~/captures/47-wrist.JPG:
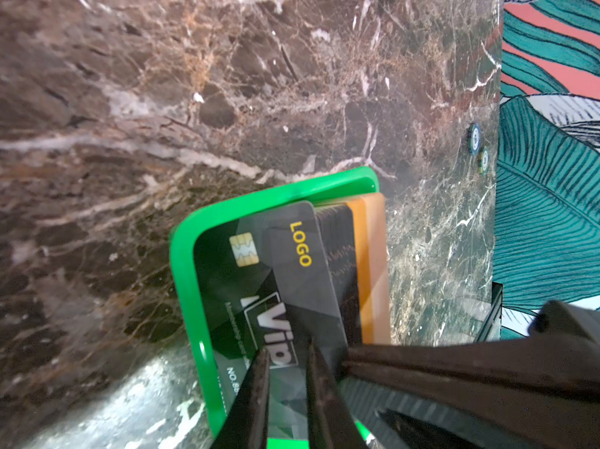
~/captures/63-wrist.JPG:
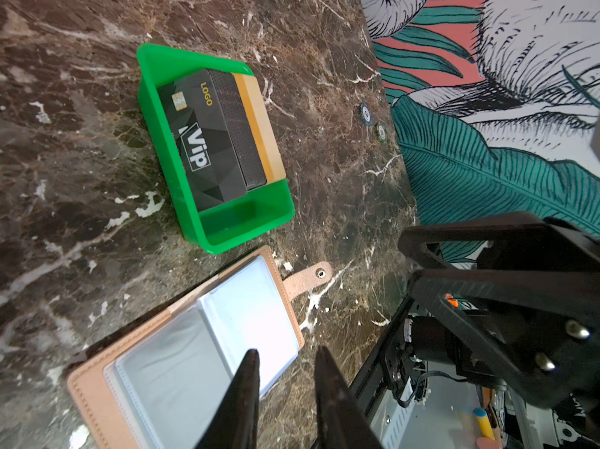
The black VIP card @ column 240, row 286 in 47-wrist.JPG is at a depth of 0.093 meters.
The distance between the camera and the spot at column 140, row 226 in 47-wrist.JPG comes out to 0.089 meters.
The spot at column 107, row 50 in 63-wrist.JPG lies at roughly 0.166 meters from the camera.
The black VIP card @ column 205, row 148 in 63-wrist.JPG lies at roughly 0.178 meters from the camera.
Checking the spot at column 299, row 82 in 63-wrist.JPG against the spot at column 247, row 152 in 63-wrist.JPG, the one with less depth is the spot at column 247, row 152 in 63-wrist.JPG.
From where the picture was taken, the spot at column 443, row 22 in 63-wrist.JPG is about 0.542 meters away.
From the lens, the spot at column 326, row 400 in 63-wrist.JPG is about 0.071 meters away.
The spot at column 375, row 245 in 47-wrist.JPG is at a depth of 0.117 meters.
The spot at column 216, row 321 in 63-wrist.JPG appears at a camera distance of 0.191 meters.
